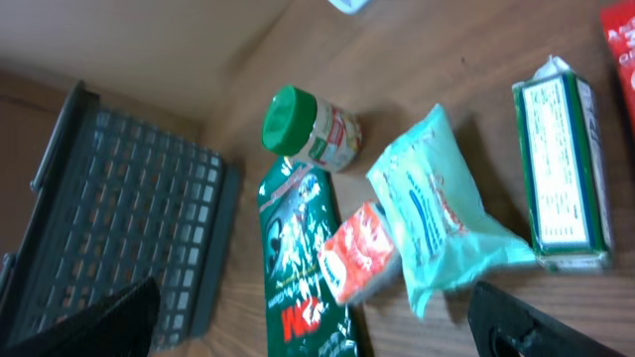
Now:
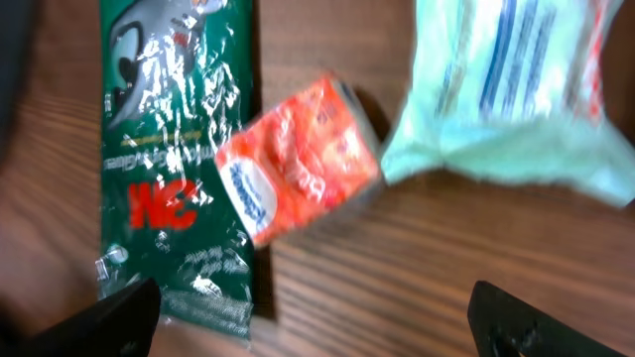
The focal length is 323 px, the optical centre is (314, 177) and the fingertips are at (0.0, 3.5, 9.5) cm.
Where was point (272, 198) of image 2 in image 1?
[343, 272]
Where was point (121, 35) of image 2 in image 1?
[271, 227]
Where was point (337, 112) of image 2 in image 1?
[372, 219]
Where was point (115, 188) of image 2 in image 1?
[275, 318]
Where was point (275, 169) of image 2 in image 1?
[344, 256]
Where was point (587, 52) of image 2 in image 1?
[443, 209]
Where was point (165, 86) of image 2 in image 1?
[294, 245]
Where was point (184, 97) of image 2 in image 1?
[304, 248]
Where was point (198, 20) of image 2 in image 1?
[306, 205]
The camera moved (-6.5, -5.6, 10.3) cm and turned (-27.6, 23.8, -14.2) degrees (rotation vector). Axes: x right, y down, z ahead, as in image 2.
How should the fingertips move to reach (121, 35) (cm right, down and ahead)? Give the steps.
Same point in image 1: (271, 227)
Lens distortion: small, but there's too little parallax to triangulate reliably
Depth ≈ 22.4 cm
Right of the camera ≈ -13.6 cm
Down from the camera ≈ -10.0 cm
From the fingertips = (right, down, depth) − fingertips = (-13.6, -10.0, 22.4) − (0.0, 3.5, 9.5) = (-13.6, -13.5, 12.9) cm
Between the fingers? no
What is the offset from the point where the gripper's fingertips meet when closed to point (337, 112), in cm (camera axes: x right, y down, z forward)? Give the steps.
Same point in image 1: (372, 219)
Lens distortion: small
Without the rotation = (372, 219) rotated by (27.6, -23.8, 14.2) degrees = (242, 53)
Parallax in x = 242 − 337 = -95 px
Pixels from centre = 242 − 314 = -72 px
Depth = (focal length × move right − pixels from centre × move ahead) ÷ parallax = (323 × (-6.5) − (-72) × 10.3) ÷ (-95) = (-2099.5 − (-741.6)) ÷ (-95) = -1357.9 ÷ (-95) = 14.3 cm
Right of the camera = (x − centre x) × depth ÷ focal length = (337 − 314) × 14.3 ÷ 323 = 1.0 cm
Down from the camera = (y − centre y) × depth ÷ focal length = (112 − 177) × 14.3 ÷ 323 = -2.9 cm
From the fingertips = (right, down, depth) − fingertips = (1.0, -2.9, 14.3) − (0.0, 3.5, 9.5) = (1.0, -6.4, 4.8) cm
Between the fingers? no
